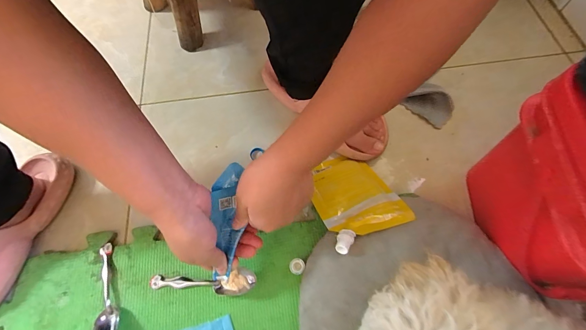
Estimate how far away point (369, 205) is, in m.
0.394
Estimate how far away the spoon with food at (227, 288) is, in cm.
37.3
